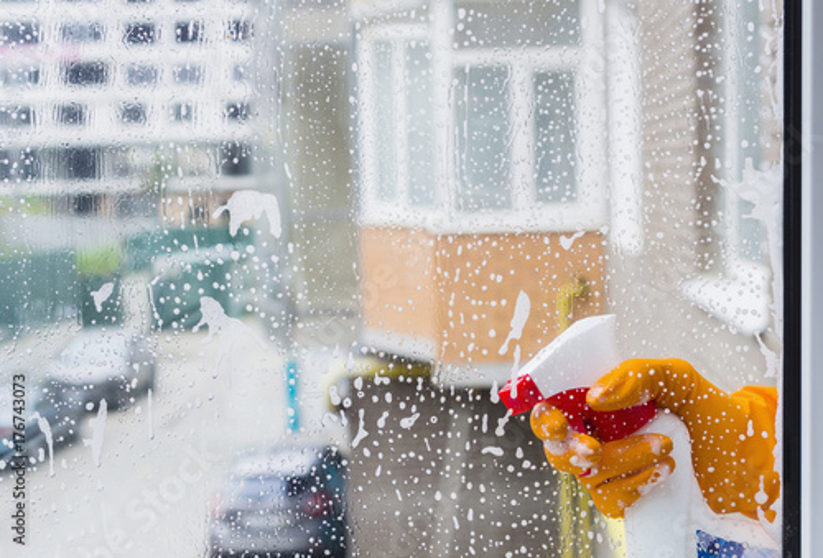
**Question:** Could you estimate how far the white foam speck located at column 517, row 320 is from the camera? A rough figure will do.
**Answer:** 819 mm

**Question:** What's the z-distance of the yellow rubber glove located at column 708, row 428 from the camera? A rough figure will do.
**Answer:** 775 mm

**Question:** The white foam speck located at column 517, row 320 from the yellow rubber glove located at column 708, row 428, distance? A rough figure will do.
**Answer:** 161 mm

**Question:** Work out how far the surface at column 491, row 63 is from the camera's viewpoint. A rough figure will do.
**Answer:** 816 mm

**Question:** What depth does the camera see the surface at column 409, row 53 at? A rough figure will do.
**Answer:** 814 mm

